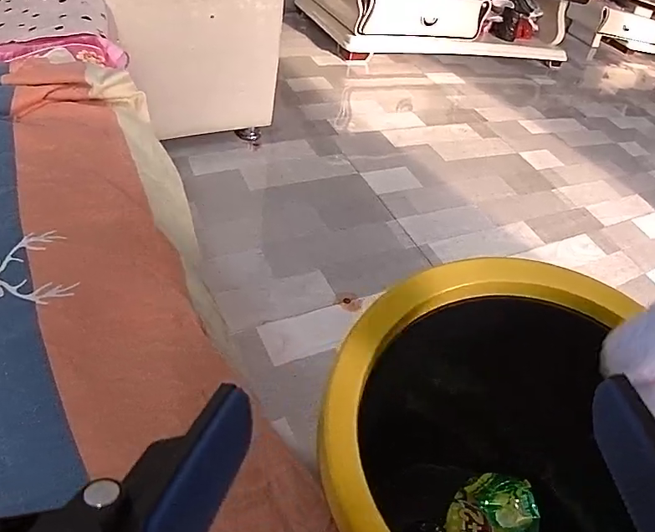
### Do you have the bed in sight?
Yes.

### Compare the depth of point (287, 5) and point (424, 8). Which is farther?
point (287, 5)

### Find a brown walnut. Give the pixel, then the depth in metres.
Not in this picture.

### Is the yellow-rimmed black trash bin at (343, 411) less than 0.2 m away from where the picture was taken?
No.

### How far is point (364, 58) away from point (457, 171)? (in metres) Leave out the unit.
0.80

